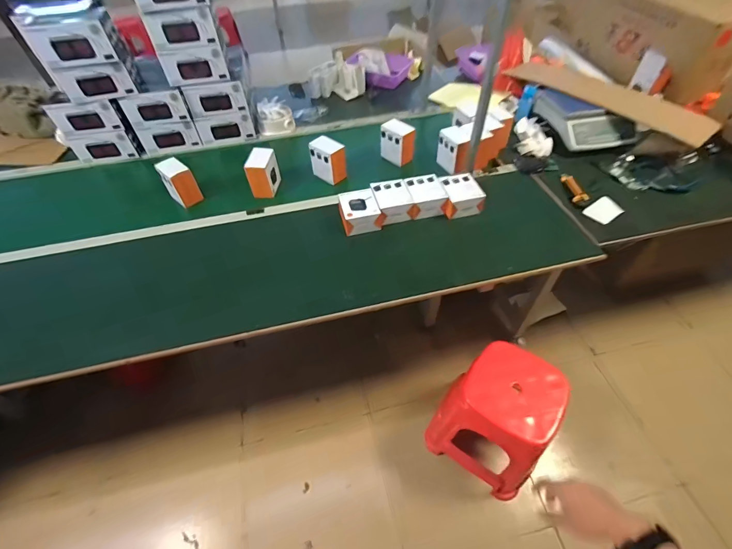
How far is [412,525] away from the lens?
115.4 centimetres

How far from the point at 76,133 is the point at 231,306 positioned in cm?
74.7

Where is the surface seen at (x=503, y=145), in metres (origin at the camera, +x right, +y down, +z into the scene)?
(0.464, -0.436, 1.196)

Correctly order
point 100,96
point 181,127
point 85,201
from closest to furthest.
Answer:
point 100,96 → point 181,127 → point 85,201

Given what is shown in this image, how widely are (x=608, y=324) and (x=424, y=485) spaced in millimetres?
1043

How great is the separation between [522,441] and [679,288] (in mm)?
1244

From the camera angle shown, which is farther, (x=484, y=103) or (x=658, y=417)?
(x=658, y=417)

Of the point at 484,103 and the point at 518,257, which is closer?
the point at 484,103

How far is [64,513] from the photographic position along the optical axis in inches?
45.38

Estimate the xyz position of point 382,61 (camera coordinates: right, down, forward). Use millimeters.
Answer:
(69, -899, 1498)

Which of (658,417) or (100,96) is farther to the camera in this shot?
(658,417)

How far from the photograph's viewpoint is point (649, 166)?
43.16 inches

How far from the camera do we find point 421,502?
1.193 metres

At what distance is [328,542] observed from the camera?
1.133 metres

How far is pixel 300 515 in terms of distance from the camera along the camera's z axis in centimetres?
115.8

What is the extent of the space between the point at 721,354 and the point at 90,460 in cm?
246.0

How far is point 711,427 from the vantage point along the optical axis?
1323mm

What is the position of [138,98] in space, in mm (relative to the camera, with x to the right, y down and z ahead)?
(-691, -533, 1078)

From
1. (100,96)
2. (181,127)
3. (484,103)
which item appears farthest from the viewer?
(181,127)

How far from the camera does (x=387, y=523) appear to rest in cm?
116.2

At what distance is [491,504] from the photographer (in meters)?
1.184

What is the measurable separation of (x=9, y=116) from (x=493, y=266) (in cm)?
172.0

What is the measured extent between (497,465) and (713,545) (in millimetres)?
674
